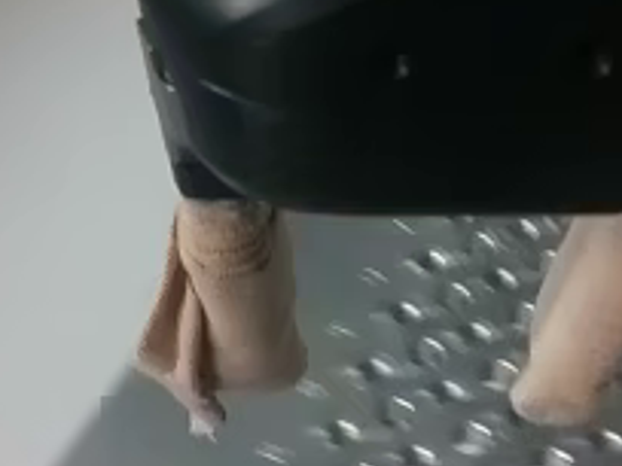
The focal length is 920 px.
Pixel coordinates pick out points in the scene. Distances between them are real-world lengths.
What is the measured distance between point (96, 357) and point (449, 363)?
95mm

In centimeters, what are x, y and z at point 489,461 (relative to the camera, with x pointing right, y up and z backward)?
(4.2, -5.4, -21.4)

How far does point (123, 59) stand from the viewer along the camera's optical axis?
0.353m

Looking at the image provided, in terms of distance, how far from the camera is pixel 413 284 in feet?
0.834

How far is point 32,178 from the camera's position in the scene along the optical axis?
309 mm

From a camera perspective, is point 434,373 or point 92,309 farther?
point 92,309

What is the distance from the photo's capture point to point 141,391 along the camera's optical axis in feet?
0.790

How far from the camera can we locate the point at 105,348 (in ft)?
0.833

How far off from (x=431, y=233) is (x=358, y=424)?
0.067 metres

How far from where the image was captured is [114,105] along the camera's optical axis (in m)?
0.332

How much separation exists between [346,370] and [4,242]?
11.8 cm

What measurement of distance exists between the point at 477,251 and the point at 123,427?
107 millimetres

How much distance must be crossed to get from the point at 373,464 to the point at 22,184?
15.6 cm

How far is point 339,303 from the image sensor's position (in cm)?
25.3

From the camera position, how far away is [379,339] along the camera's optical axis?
0.243m

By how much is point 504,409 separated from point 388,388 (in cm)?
3.0

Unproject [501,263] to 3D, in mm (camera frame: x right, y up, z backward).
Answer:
(53, -8, -256)

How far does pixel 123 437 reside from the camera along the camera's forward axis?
23.2cm

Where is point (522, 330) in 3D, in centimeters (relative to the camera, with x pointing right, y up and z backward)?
(5.6, -2.6, -23.9)
